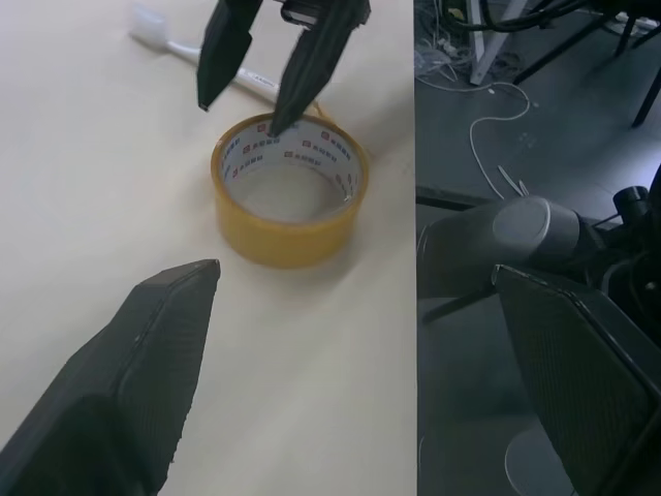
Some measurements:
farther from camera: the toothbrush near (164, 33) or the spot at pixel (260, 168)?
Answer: The toothbrush near (164, 33).
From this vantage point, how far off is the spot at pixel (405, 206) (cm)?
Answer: 28.1 cm.
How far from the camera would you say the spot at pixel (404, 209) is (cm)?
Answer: 28.0 cm.
